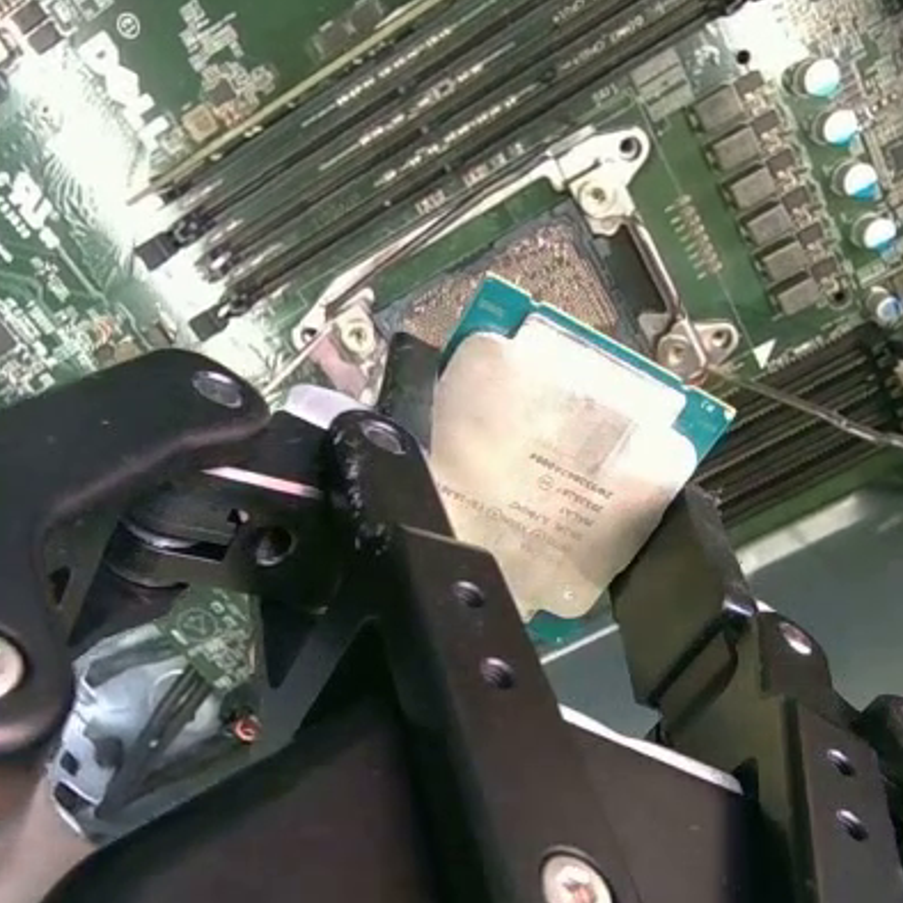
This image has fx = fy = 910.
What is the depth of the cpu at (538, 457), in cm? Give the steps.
Physical size ~ 4.1 cm
Edge pixels: (433, 398), (656, 525)
Size in the image = sqrt((656 - 433)**2 + (525 - 398)**2) = 257 px
Distance = focal length * physical size / size in the image = 910 * 4.1 / 257 = 14.5 cm
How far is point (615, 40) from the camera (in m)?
0.210
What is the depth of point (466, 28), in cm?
20.8
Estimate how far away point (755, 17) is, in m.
0.209
